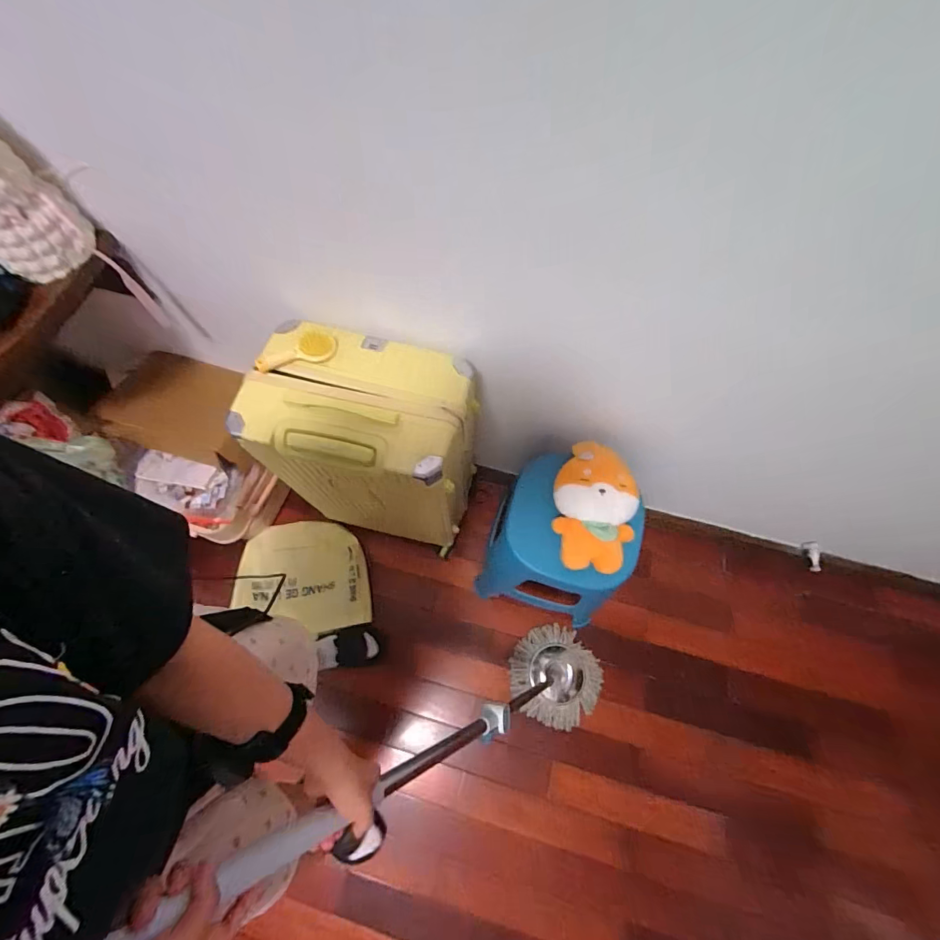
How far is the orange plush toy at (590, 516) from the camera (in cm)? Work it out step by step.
Edges: (595, 442), (596, 571)
Actual size: about 26.1 cm
Size in the image = sqrt((596 - 595)^2 + (571 - 442)^2) = 129 px
Focal length: about 410 px
Depth = focal length * actual size / size in the image = 410 * 26.1 / 129 = 83.0 cm
